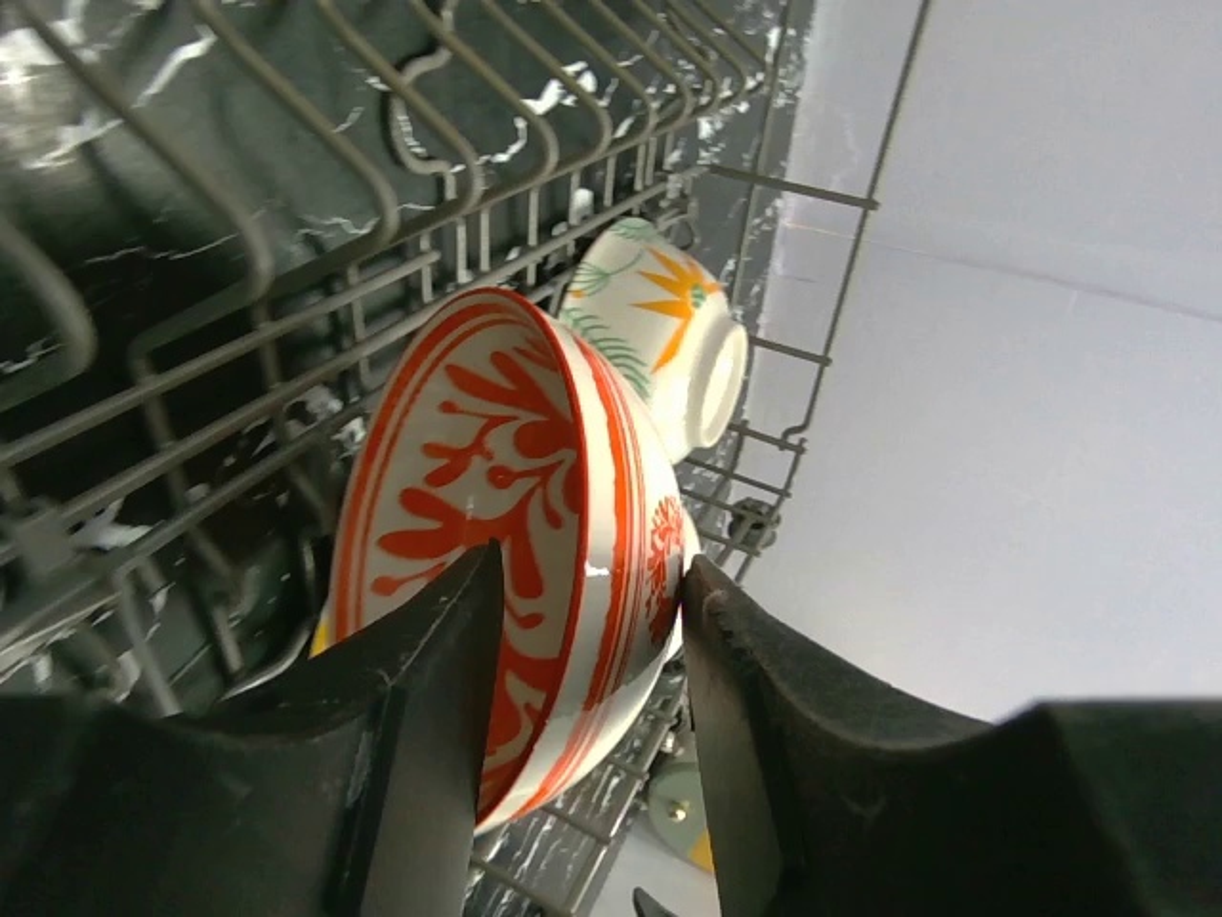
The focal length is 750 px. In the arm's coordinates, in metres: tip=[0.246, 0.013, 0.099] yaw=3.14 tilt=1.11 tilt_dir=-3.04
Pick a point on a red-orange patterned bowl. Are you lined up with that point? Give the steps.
Red-orange patterned bowl: at (506, 434)
Going straight down, the gripper lands at: (265, 428)
Gap right in the picture ≈ 0.029 m
Gap up in the picture ≈ -0.005 m
Picture right, in the arm's axes = (cos(yaw), sin(yaw)) = (cos(3.14), sin(3.14)) = (-1.000, 0.002)
Picture up, in the arm's axes = (-sin(yaw), cos(yaw)) = (-0.002, -1.000)
Move = gap right × picture right + gap up × picture up = 0.029 × (-1.000, 0.002) + (-0.005) × (-0.002, -1.000) = (-0.029, 0.005) m
New position = tip + move = (0.246, 0.013) + (-0.029, 0.005) = (0.217, 0.018) m
Distance to move = √((-0.029)² + 0.005²) = 0.029 m
Lined up (within 0.02 m)? 0.029 ≥ 0.02, so no
